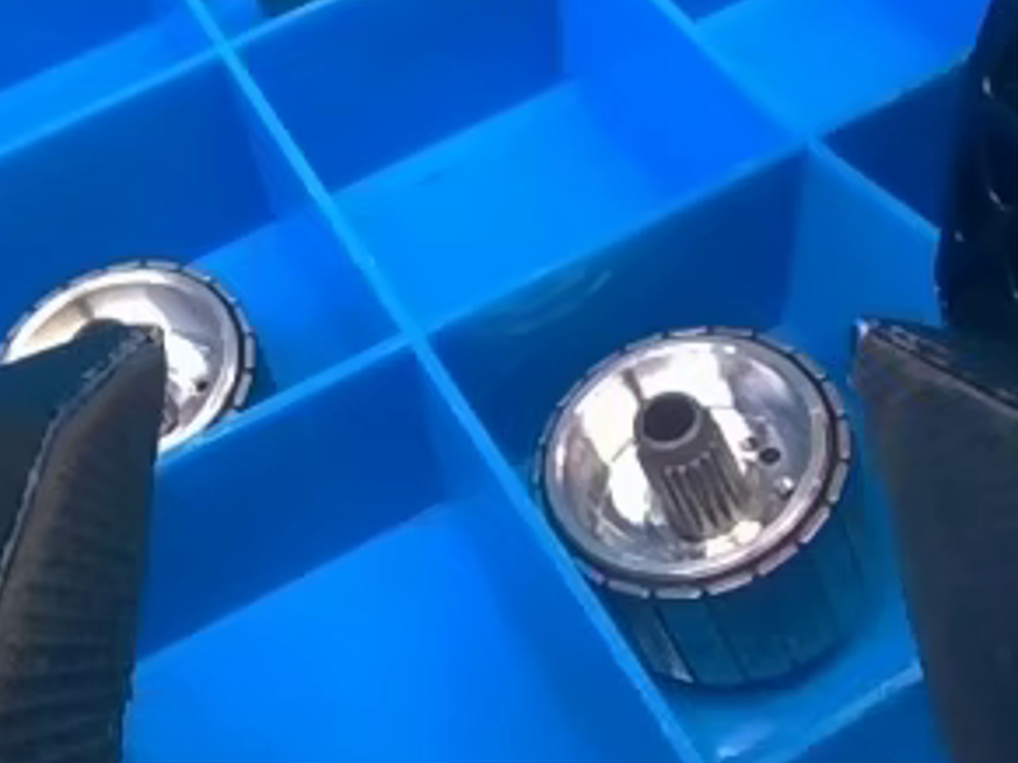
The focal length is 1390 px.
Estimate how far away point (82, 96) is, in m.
0.235
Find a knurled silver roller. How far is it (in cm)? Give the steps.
Position in the image: (697, 495)
Edge pixels: (625, 352), (824, 656)
Span in pixels = √((824 − 625)² + (656 − 352)²) = 363 px
Real span ≈ 3.9 cm
Distance = focal length × real span / span in pixels = 1390 × 3.9 / 363 = 14.9 cm
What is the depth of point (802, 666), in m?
0.151
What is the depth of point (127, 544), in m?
0.094
